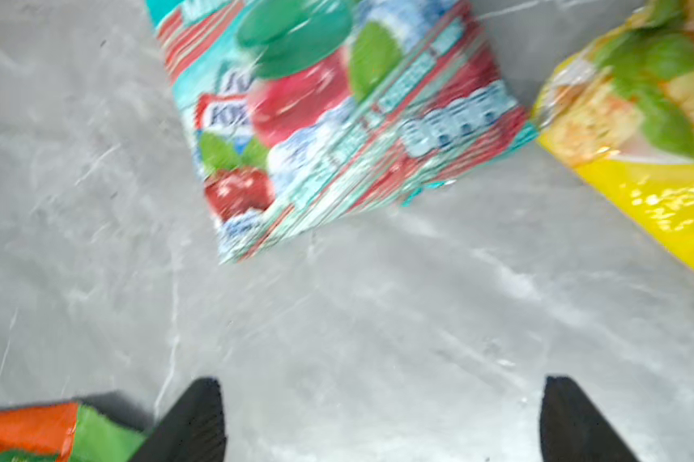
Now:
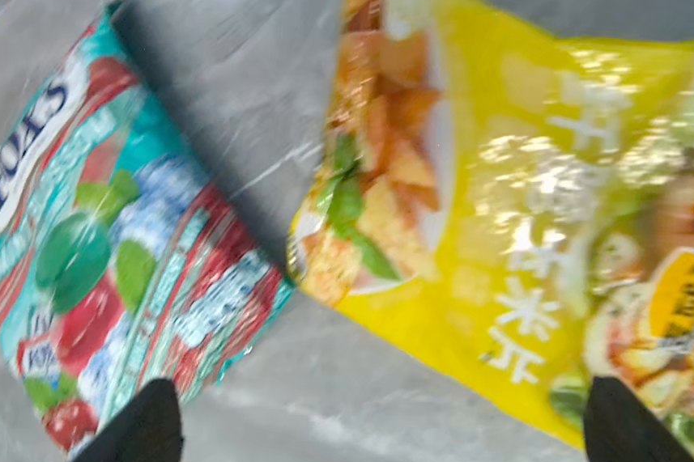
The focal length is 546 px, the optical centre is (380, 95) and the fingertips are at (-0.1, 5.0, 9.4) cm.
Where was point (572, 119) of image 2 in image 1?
out of view
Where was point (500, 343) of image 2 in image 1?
out of view
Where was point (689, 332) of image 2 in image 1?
out of view
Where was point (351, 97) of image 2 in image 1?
out of view
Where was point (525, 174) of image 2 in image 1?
out of view
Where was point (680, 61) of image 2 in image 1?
out of view
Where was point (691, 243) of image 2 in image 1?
out of view
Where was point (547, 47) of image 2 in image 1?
out of view
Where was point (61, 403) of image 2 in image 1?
[236, 169]
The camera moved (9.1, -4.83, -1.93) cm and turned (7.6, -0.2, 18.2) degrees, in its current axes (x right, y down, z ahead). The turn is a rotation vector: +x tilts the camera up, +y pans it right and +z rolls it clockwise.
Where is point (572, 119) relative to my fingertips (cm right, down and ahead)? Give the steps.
Match in image 1: out of view, so can't triangulate
Depth by eye: about 13.2 cm
Right of the camera = (x - centre x) * depth / focal length = (572 - 380) * 13.2 / 546 = 4.6 cm
Down from the camera = (y - centre y) * depth / focal length = (119 - 95) * 13.2 / 546 = 0.6 cm
From the fingertips = (right, down, depth) - fingertips = (4.6, 0.6, 13.2) - (-0.1, 5.0, 9.4) = (4.7, -4.4, 3.8) cm
Between the fingers? no
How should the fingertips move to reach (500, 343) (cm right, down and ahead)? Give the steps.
Match in image 1: out of view, so can't triangulate
Depth by eye: about 15.8 cm
Right of the camera: about 3.5 cm
Down from the camera: about 6.7 cm
From the fingertips = (right, down, depth) - fingertips = (3.5, 6.7, 15.8) - (-0.1, 5.0, 9.4) = (3.6, 1.7, 6.4) cm
Between the fingers? no
